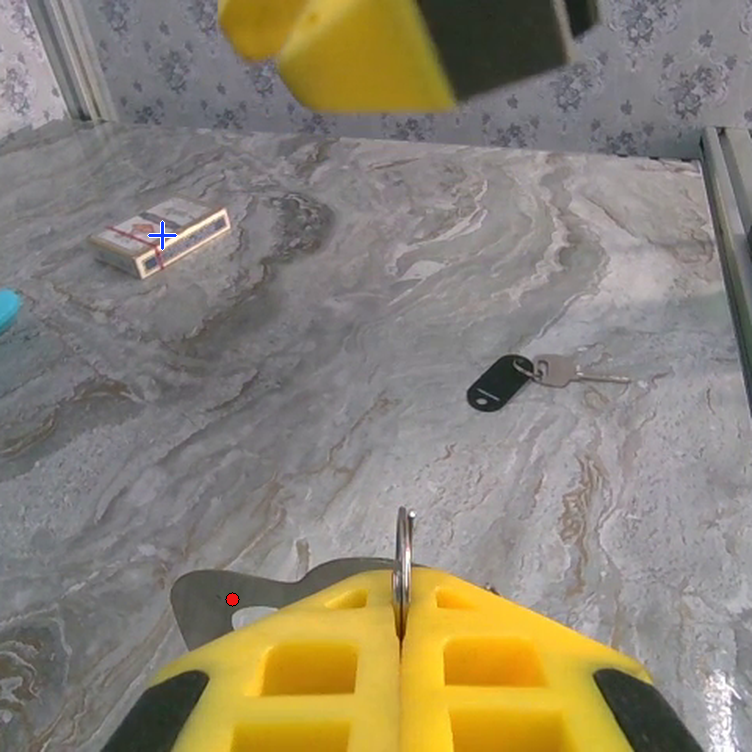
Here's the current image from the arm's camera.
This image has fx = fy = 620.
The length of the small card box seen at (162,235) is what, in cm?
9.6

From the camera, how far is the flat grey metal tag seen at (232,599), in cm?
25.5

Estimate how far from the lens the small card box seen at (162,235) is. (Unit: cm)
45.2

